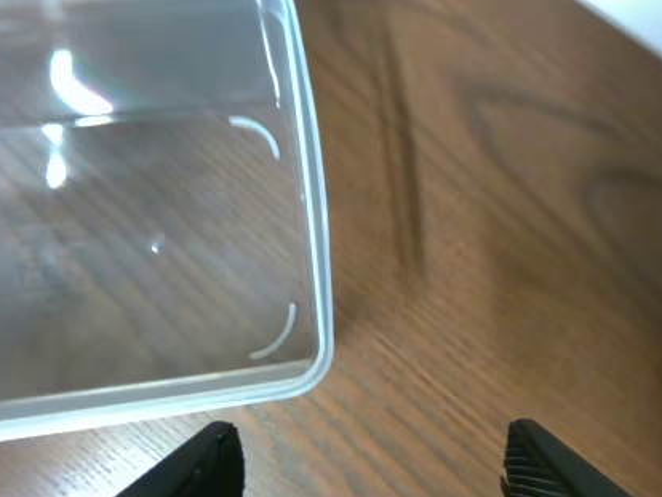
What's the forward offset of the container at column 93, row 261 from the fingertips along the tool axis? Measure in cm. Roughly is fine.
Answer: Along the tool axis, the container at column 93, row 261 sits beyond the tool tip by 20 cm.
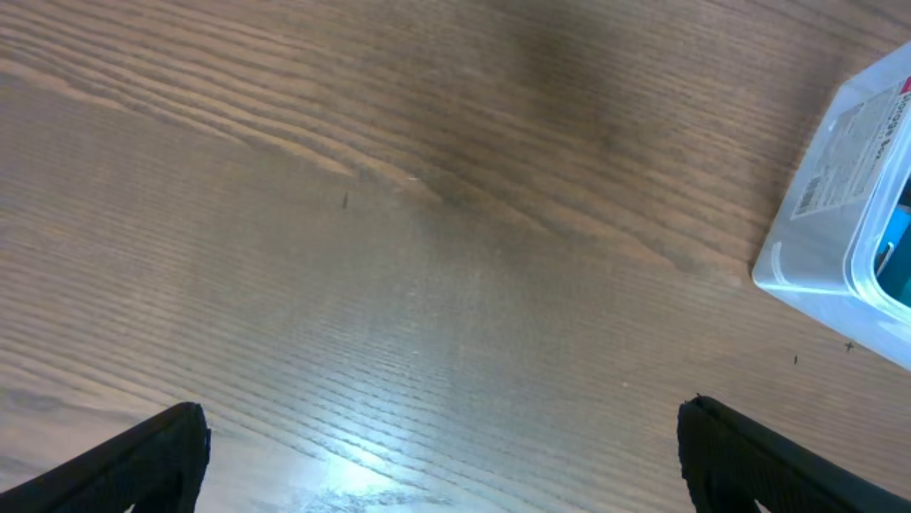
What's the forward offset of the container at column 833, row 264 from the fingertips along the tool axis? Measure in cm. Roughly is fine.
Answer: Along the tool axis, the container at column 833, row 264 sits beyond the tool tip by 14 cm.
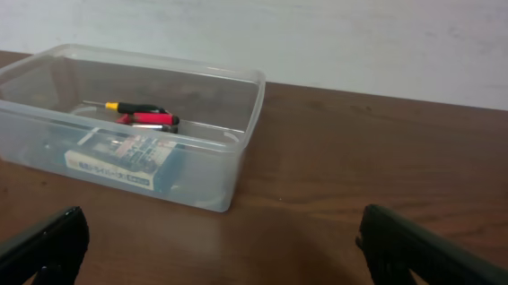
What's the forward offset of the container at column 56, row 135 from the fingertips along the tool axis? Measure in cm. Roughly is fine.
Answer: Along the tool axis, the container at column 56, row 135 sits beyond the tool tip by 19 cm.
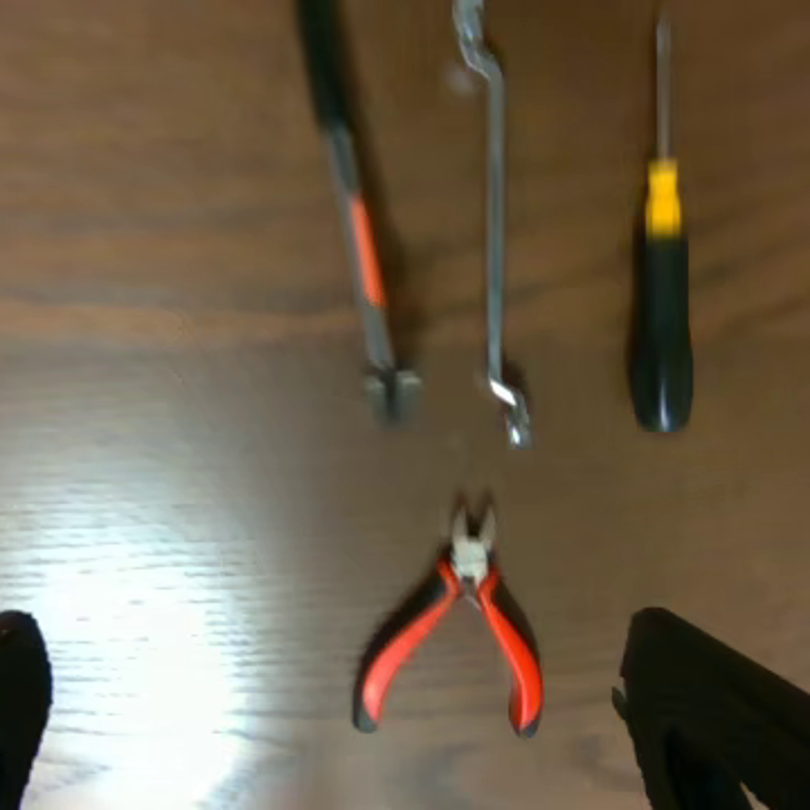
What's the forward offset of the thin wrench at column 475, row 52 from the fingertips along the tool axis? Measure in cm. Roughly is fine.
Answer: Along the tool axis, the thin wrench at column 475, row 52 sits beyond the tool tip by 21 cm.
